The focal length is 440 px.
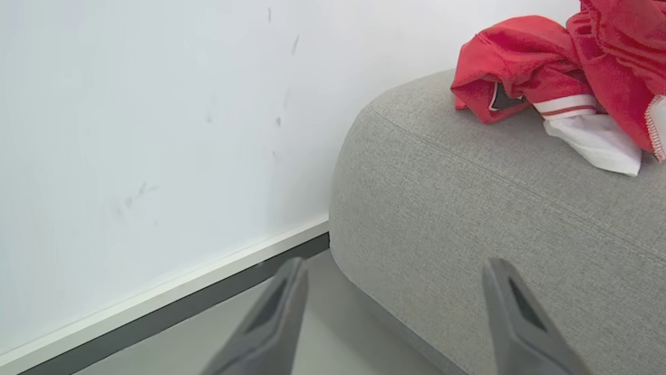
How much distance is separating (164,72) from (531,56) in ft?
1.156

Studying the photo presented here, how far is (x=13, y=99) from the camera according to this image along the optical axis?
1.345 ft

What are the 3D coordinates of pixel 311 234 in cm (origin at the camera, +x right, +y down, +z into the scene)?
(-3.2, 7.4, 70.1)

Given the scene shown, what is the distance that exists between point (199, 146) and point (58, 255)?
0.611 ft

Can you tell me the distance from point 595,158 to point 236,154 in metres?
0.404

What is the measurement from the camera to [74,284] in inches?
19.64

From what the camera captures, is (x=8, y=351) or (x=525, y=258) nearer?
(x=525, y=258)

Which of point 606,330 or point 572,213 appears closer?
point 606,330

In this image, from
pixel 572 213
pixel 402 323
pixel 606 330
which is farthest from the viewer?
pixel 402 323

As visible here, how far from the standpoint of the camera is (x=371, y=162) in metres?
0.470

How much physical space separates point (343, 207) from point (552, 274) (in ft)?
0.816

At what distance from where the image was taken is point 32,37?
405 mm

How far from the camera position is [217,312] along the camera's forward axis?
62.7 centimetres

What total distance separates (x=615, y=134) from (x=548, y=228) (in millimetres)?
97

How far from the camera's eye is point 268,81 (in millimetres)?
562

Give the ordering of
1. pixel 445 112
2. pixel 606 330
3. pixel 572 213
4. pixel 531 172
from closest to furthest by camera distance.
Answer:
1. pixel 606 330
2. pixel 572 213
3. pixel 531 172
4. pixel 445 112

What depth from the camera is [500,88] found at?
40.0cm

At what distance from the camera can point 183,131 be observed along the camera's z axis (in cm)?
51.9

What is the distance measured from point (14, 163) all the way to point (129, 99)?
116mm

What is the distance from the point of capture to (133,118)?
1.572ft

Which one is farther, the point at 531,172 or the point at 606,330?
the point at 531,172

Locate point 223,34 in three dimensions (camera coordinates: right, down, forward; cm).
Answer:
(-11.2, -15.9, 50.7)

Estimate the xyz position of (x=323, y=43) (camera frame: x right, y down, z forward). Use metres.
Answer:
(-0.009, -0.180, 0.591)
